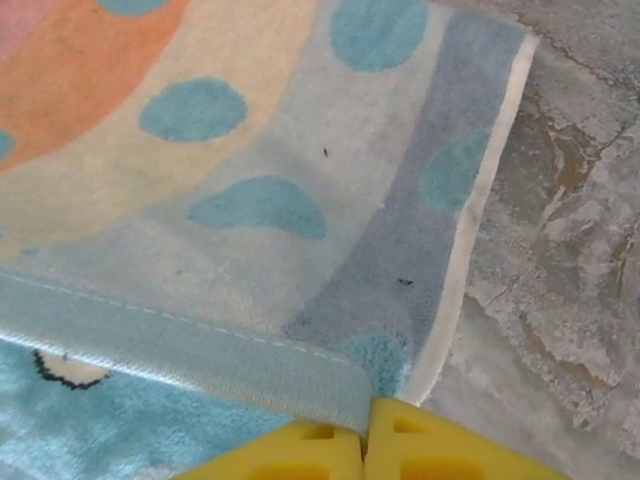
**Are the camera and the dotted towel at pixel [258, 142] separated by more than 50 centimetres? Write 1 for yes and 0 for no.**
0

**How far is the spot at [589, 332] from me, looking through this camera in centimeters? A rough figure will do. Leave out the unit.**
19

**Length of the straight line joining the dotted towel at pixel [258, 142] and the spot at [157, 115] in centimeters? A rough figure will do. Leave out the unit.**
5

